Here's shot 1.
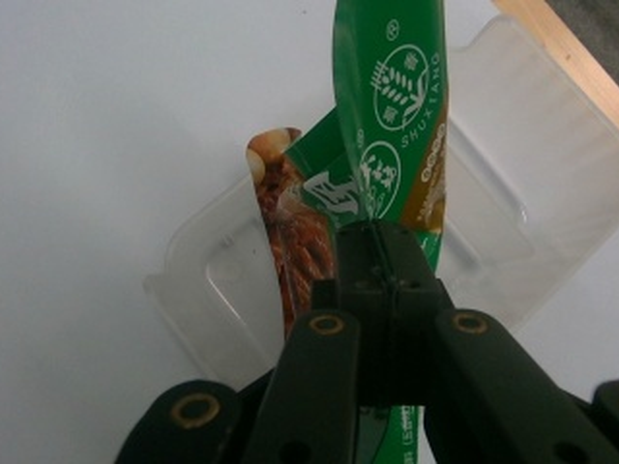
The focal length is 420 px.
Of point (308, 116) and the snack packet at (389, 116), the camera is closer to the snack packet at (389, 116).
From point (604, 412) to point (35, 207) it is 31.1 centimeters.
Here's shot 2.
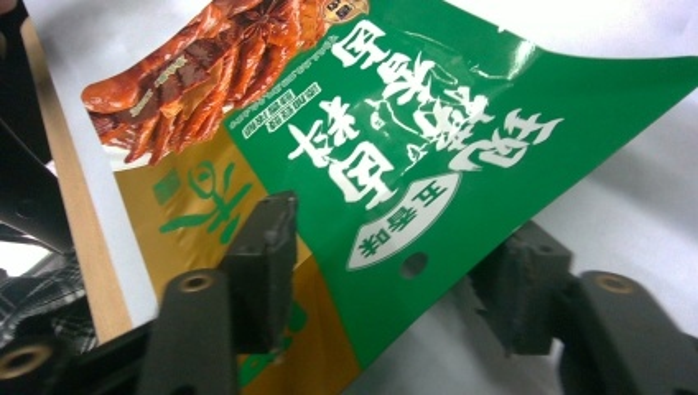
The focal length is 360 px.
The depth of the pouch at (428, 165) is 11.8 centimeters.
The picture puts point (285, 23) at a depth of 17.1 centimeters.
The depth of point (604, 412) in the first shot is 5.4 centimeters.
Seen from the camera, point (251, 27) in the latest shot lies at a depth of 18.1 centimeters.
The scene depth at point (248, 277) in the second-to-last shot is 28.0 centimeters.
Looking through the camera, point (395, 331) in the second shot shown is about 9.9 centimeters away.
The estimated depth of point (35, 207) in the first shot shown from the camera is 27.6 centimeters.
